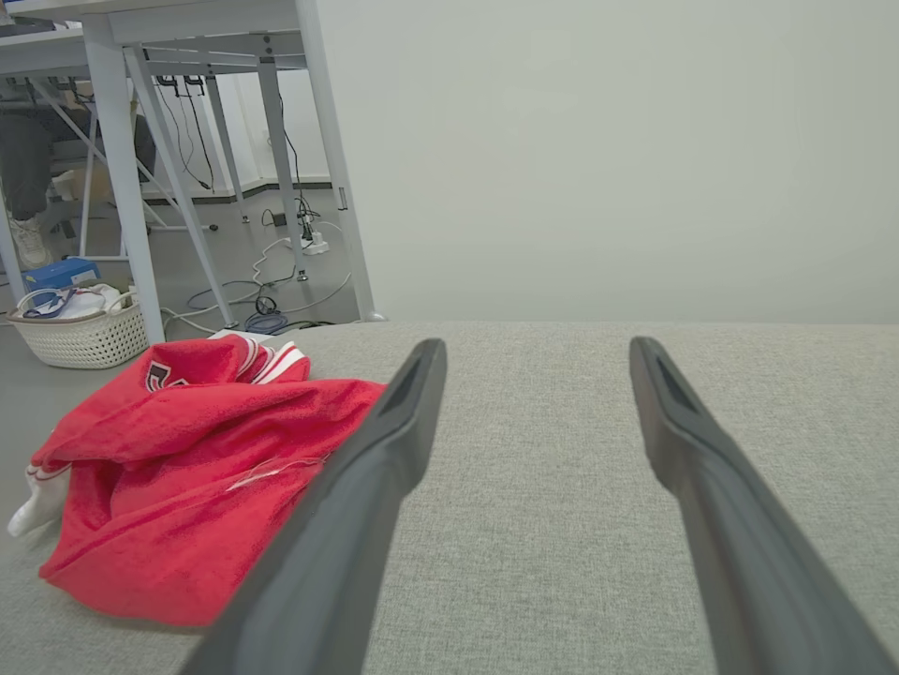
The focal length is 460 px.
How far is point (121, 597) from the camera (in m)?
0.202
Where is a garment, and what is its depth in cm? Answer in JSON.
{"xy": [191, 469], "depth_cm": 23.7}
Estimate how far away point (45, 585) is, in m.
0.238
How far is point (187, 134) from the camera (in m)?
2.246
